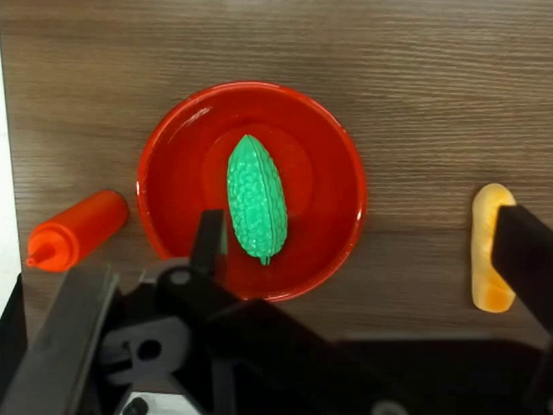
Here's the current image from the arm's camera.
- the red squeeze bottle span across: 1.4 inches
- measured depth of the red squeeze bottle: 13.5 inches
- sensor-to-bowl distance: 14.6 inches
